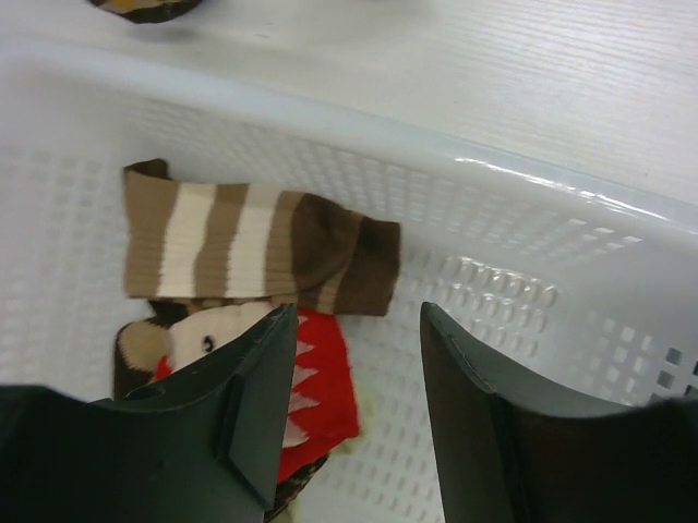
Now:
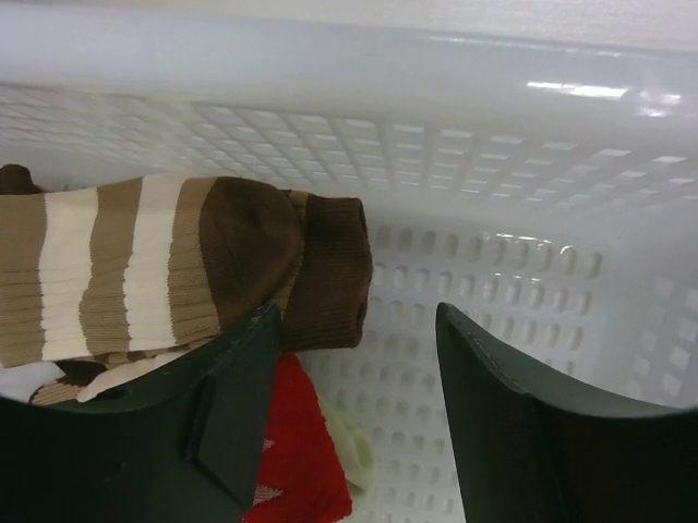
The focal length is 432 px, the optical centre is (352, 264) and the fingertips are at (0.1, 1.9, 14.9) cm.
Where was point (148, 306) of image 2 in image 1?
[245, 268]
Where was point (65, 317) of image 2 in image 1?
[179, 268]
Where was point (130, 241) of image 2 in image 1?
[236, 224]
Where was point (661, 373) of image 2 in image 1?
[584, 374]
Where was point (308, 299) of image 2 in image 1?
[354, 283]
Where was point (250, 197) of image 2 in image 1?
[325, 209]
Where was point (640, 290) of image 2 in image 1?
[578, 318]
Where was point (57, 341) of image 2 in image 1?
[169, 284]
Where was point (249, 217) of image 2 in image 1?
[323, 222]
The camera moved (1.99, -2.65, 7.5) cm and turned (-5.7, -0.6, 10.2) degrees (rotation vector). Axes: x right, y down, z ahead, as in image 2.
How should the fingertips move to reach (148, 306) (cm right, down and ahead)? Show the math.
Same point in image 1: (245, 268)
Lens distortion: small
With the camera's turn undone = (245, 268) rotated by (5.7, 0.6, -10.2) degrees = (248, 244)
Disparity in x = 248 − 148 = 100 px
Pixels from centre = 248 − 352 = -104 px
Depth = (focal length × move right − pixels from centre × move ahead) / disparity = (432 × 1.99 − (-104) × 7.5) / 100 = (859.68 − (-780)) / 100 = 1639.68 / 100 = 16.4 cm
Right of the camera = (x − centre x) × depth / focal length = (148 − 352) × 16.4 / 432 = -7.7 cm
Down from the camera = (y − centre y) × depth / focal length = (306 − 264) × 16.4 / 432 = 1.6 cm
Offset = (right, down, depth) − fingertips = (-7.7, 1.6, 16.4) − (0.1, 1.9, 14.9) = (-7.8, -0.3, 1.5) cm
Between the fingers? no
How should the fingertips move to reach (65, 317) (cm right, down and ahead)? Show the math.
Same point in image 1: (179, 268)
Lens distortion: small
With the camera's turn undone = (179, 268) rotated by (5.7, 0.6, -10.2) degrees = (184, 255)
Disparity in x = 184 − 65 = 119 px
Pixels from centre = 184 − 352 = -168 px
Depth = (focal length × move right − pixels from centre × move ahead) / disparity = (432 × 1.99 − (-168) × 7.5) / 119 = (859.68 − (-1260)) / 119 = 2119.68 / 119 = 17.8 cm
Right of the camera = (x − centre x) × depth / focal length = (65 − 352) × 17.8 / 432 = -11.8 cm
Down from the camera = (y − centre y) × depth / focal length = (317 − 264) × 17.8 / 432 = 2.2 cm
Offset = (right, down, depth) − fingertips = (-11.8, 2.2, 17.8) − (0.1, 1.9, 14.9) = (-11.9, 0.3, 2.9) cm
Between the fingers? no
